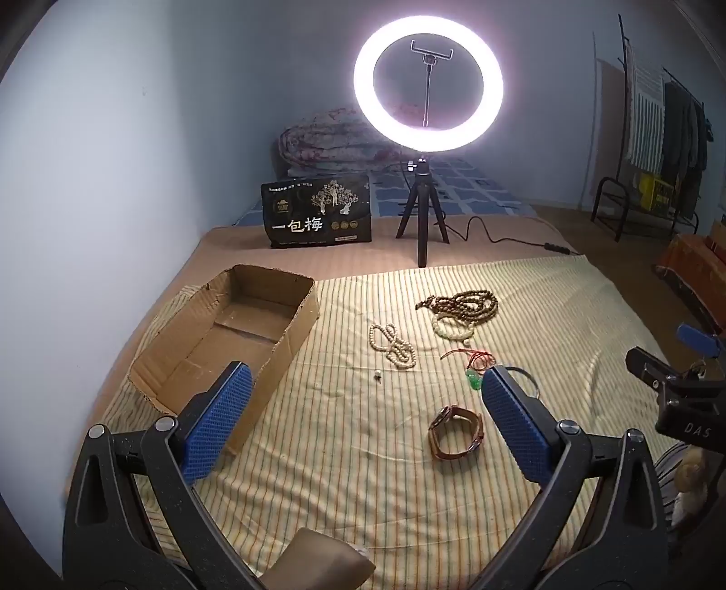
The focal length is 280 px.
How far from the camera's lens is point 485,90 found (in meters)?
0.344

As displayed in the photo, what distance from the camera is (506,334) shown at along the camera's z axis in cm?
35.8

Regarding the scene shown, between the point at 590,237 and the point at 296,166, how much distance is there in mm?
1763

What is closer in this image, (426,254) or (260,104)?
(426,254)

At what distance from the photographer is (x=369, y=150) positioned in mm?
1151

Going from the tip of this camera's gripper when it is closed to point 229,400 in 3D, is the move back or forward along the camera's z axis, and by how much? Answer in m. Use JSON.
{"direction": "back", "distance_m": 0.048}

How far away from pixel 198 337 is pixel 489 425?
407 millimetres

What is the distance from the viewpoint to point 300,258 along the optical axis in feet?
1.867

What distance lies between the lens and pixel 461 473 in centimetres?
21.6

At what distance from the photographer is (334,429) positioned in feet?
0.884

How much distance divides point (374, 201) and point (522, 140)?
134.7 centimetres

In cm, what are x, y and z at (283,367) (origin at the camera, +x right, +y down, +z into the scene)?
(-9.7, 9.9, 31.8)

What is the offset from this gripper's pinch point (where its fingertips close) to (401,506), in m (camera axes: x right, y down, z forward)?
(0.035, 0.167, 0.065)

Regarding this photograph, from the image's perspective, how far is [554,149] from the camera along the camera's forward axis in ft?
4.729

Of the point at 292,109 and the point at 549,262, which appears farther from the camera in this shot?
the point at 292,109

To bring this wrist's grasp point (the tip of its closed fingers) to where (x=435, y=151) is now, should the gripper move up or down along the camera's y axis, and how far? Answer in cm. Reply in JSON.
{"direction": "up", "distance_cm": 27.5}

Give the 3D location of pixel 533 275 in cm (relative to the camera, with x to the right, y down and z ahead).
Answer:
(33.0, -2.0, 47.1)

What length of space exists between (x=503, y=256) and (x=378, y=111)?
382mm

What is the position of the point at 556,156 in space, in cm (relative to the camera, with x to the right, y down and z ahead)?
(137.0, -91.5, 146.9)

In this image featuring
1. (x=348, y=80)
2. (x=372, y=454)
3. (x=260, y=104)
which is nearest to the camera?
(x=372, y=454)

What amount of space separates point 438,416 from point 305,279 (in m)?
0.252

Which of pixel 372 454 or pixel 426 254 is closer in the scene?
pixel 372 454

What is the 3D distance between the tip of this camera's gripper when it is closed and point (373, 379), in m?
0.205

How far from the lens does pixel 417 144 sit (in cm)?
44.4

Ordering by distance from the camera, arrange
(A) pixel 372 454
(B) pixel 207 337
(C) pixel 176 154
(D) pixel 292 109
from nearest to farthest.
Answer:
(A) pixel 372 454
(B) pixel 207 337
(C) pixel 176 154
(D) pixel 292 109

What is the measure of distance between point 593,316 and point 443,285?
0.952 feet

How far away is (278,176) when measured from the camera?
48.43 inches
